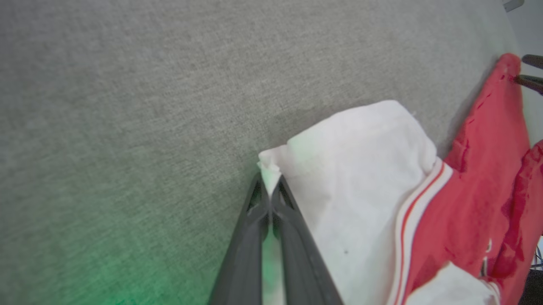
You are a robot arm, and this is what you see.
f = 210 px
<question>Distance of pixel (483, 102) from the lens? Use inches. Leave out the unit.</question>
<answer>8.1</answer>
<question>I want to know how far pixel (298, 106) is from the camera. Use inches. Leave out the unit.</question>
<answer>5.2</answer>
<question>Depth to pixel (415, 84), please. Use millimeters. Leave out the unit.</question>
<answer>178</answer>
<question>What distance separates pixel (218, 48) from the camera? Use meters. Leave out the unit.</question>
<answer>0.121</answer>
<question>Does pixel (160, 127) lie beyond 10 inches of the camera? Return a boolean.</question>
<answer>False</answer>
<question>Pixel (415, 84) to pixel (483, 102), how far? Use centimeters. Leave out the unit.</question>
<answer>9.7</answer>
